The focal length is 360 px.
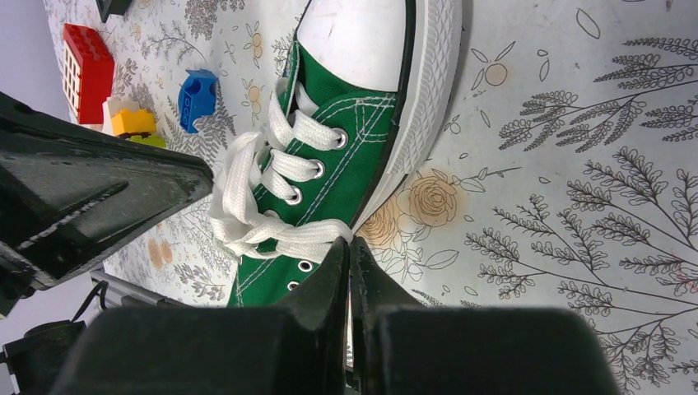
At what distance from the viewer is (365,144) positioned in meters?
0.155

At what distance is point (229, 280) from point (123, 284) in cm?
32.7

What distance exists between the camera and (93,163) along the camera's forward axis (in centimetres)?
15.0

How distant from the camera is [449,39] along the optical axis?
13.9 cm

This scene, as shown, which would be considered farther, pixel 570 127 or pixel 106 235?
pixel 106 235

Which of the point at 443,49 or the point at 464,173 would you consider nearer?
the point at 443,49

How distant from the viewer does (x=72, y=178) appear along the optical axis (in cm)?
15.2

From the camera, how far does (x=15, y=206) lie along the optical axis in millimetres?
149

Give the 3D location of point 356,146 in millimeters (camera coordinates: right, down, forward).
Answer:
(2, -24, 156)

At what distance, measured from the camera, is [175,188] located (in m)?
0.169

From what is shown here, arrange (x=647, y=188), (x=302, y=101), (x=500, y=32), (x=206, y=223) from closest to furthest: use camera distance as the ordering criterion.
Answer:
(x=647, y=188), (x=500, y=32), (x=302, y=101), (x=206, y=223)

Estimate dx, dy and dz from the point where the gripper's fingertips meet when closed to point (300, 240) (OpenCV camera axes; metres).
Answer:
(-0.022, -0.001, 0.006)

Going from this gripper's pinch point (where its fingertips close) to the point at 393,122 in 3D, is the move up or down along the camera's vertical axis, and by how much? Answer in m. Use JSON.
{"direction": "up", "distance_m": 0.051}

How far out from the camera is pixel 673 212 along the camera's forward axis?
0.400ft

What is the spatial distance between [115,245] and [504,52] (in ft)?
0.640

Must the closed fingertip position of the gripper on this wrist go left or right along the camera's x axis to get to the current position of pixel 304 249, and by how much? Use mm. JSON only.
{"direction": "left", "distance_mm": 20}

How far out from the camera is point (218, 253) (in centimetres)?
33.8

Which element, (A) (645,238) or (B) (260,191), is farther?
(B) (260,191)

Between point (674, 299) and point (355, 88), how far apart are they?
0.141 m

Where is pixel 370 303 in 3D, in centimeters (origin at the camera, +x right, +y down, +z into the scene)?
(0.4, 2.3, 8.0)

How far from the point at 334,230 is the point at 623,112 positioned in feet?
0.377

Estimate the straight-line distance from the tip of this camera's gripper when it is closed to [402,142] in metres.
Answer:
0.050

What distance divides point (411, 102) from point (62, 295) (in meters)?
0.797

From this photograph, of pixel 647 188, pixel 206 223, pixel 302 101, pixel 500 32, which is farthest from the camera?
pixel 206 223

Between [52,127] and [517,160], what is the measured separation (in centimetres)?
20.2

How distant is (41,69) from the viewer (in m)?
0.631

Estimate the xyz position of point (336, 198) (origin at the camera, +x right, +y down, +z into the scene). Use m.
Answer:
(-0.008, -0.001, 0.170)
